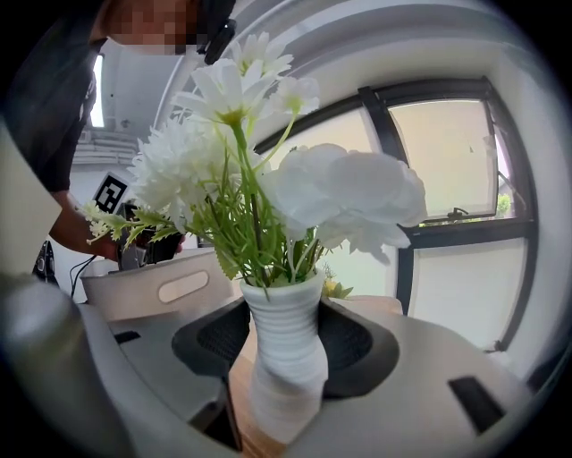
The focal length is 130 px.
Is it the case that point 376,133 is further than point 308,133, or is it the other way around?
point 308,133

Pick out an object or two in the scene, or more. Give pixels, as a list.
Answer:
- white ribbed vase [283, 358]

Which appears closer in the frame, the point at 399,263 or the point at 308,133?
the point at 399,263

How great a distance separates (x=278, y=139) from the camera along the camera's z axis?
94.2cm

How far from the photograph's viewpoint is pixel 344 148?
0.727 meters

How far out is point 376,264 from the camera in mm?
676

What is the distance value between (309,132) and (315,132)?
0.052m

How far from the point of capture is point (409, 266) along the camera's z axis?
0.499m

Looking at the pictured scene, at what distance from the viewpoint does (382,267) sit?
654 mm

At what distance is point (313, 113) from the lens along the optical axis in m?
0.735

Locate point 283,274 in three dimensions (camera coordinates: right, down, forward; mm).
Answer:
(-1, 27, 82)

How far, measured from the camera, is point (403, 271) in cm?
51.7

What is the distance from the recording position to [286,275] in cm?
8.2

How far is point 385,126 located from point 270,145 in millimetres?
845

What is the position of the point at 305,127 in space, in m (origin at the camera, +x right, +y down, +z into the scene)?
(0.138, -0.742, 0.829)

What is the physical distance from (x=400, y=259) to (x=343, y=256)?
1.079 ft

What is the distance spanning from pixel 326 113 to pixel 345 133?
0.610ft
